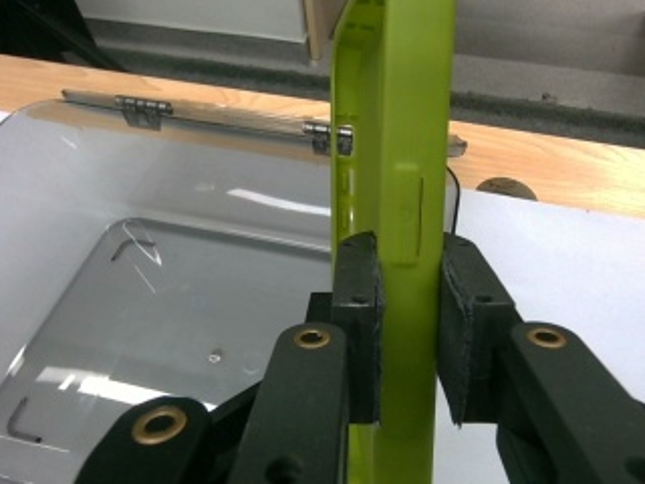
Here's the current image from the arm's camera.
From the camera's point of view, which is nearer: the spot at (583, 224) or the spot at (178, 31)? The spot at (583, 224), by the look of it.
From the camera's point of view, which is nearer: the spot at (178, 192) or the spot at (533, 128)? The spot at (178, 192), by the look of it.
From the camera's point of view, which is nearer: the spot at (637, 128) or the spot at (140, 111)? The spot at (140, 111), by the look of it.
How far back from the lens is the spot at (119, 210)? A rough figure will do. Approximately 0.33 m.
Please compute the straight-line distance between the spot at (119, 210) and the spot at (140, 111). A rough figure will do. Just about 0.11 m.
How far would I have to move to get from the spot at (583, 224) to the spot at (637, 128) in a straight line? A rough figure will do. I'd say 1.25 m.
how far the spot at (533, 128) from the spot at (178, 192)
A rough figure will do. I get 1.21 m.
